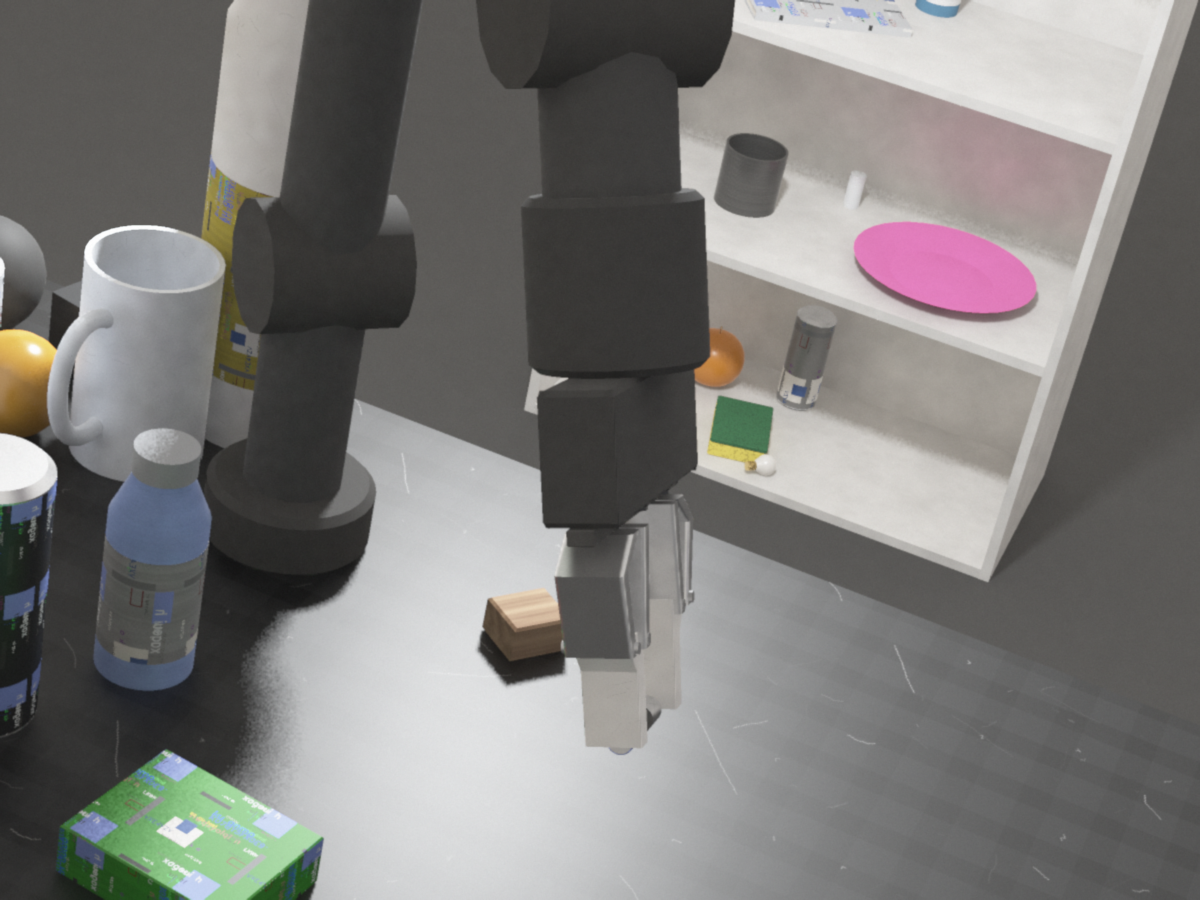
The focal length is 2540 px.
Ignore everything else; how wide is the bottle near (x=153, y=566)? My estimate is 46 millimetres.
Could you tell me how long the mug near (x=137, y=345) is in the real world? 133 millimetres, roughly.
How long is the bottle near (x=153, y=566) in actual size? 126 millimetres, roughly.
